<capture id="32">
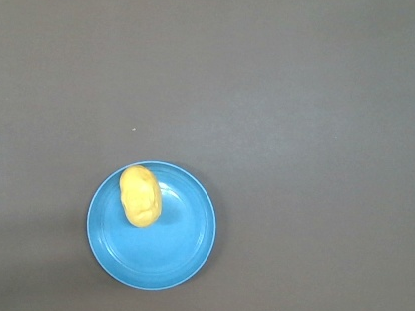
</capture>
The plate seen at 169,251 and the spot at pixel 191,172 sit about 128 mm from each other.
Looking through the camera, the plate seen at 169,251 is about 594 mm away.
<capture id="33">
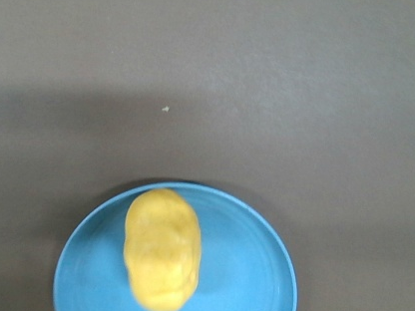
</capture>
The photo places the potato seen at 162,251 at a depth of 260 mm.
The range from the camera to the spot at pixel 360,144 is 317 mm.
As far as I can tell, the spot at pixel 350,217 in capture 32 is 617 mm from the camera.
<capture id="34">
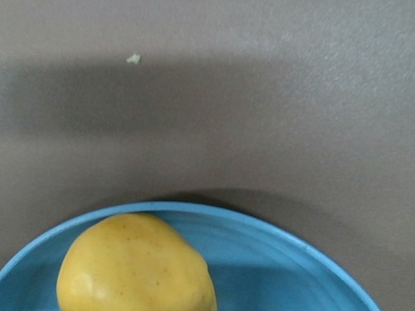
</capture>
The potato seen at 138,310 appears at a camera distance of 121 mm.
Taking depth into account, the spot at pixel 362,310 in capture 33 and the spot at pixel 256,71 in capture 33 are 223 mm apart.
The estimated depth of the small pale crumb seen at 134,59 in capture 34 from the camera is 160 mm.
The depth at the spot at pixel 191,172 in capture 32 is 607 mm.
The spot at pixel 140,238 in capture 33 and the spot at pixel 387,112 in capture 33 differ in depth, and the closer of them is the spot at pixel 140,238 in capture 33.
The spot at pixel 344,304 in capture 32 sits 610 mm from the camera.
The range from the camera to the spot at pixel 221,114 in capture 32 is 613 mm.
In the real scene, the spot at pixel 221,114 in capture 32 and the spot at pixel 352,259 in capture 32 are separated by 306 mm, point to point.
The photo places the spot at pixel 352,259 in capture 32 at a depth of 614 mm.
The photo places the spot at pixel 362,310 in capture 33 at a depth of 337 mm.
